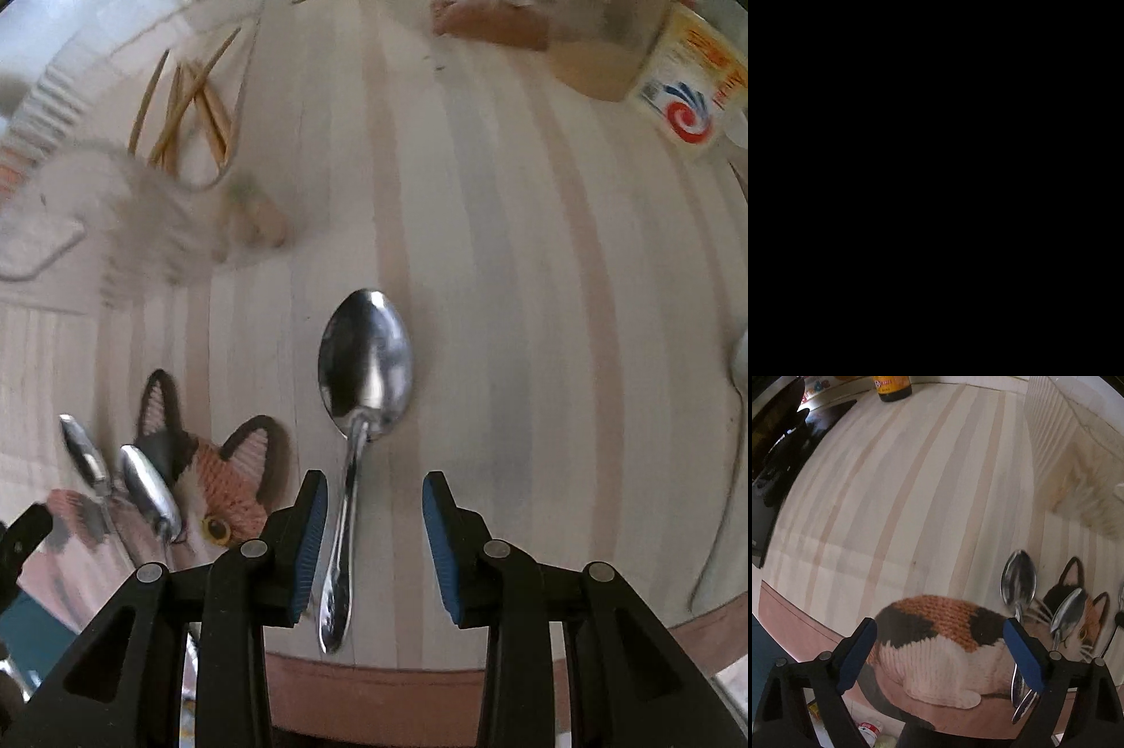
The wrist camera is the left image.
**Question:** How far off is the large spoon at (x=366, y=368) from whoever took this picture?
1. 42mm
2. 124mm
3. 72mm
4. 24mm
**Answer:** 2

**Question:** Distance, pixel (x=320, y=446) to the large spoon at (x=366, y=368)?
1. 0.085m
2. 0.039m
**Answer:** 2

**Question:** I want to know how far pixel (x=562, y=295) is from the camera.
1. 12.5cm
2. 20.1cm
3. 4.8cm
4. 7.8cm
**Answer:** 1

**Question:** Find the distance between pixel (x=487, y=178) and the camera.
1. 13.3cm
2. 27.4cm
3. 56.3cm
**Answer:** 1

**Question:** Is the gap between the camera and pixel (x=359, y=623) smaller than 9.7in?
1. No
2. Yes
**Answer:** 2

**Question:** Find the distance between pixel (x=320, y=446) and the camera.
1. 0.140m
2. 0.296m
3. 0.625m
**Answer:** 1

